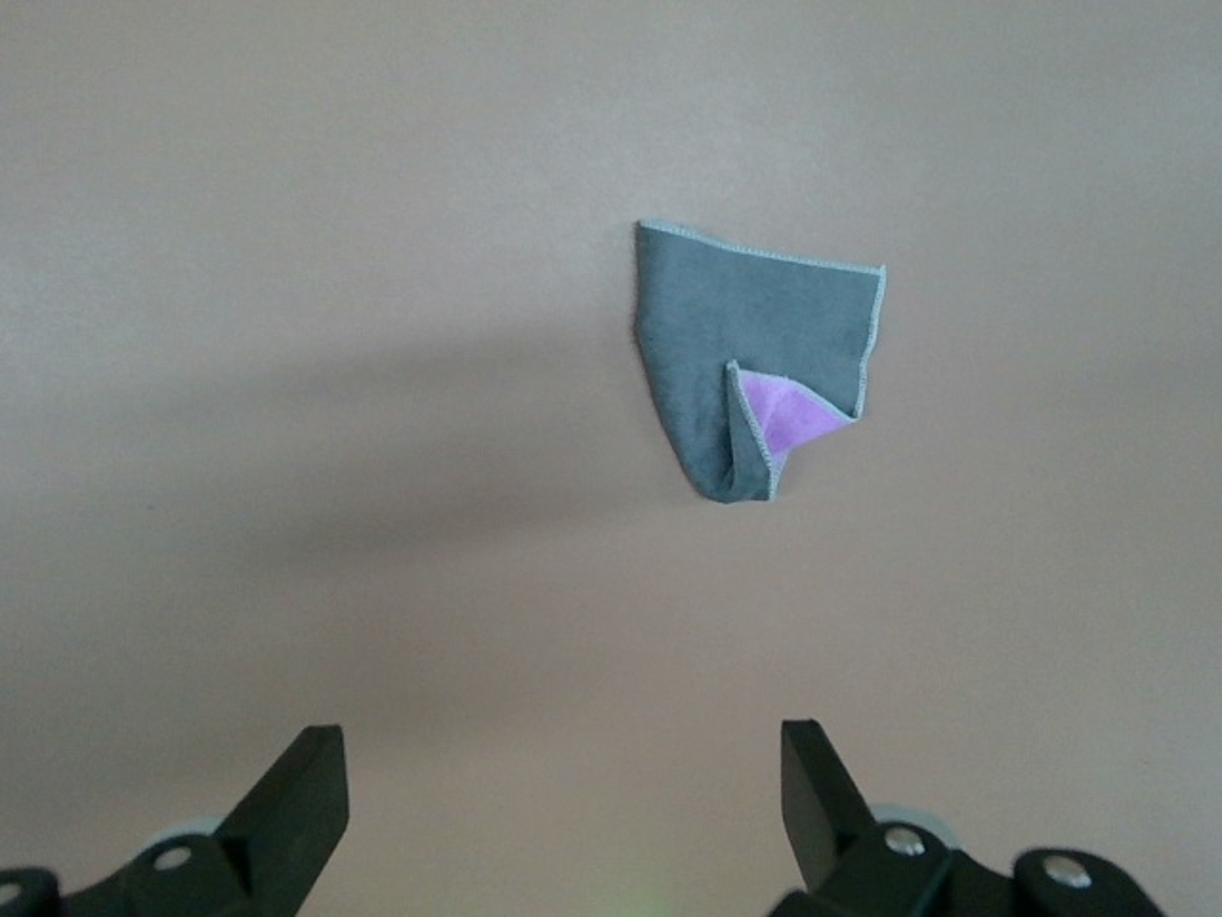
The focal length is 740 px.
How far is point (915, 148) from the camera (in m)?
0.51
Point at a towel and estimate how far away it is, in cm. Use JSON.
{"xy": [745, 344], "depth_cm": 52.7}
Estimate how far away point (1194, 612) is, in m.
0.63
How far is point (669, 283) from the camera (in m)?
0.51
